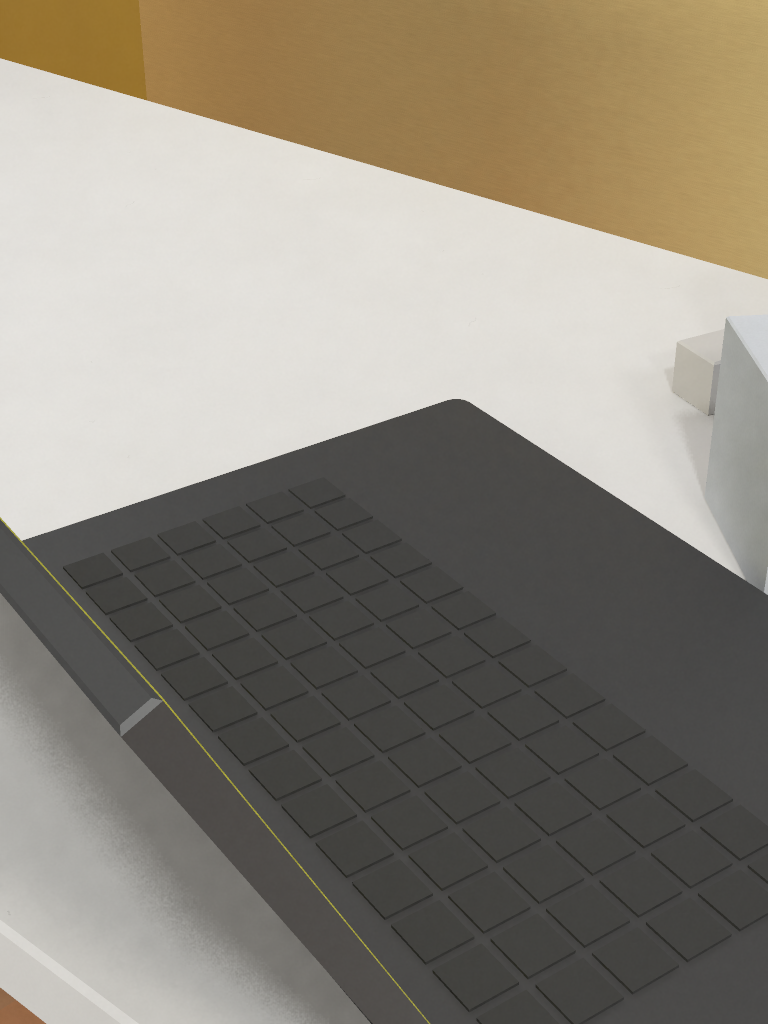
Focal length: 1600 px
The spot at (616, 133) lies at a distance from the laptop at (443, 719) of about 0.845 meters.
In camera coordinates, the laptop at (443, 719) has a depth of 0.503 meters.
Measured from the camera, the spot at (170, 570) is 0.575 meters away.
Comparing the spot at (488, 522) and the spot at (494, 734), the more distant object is the spot at (488, 522).
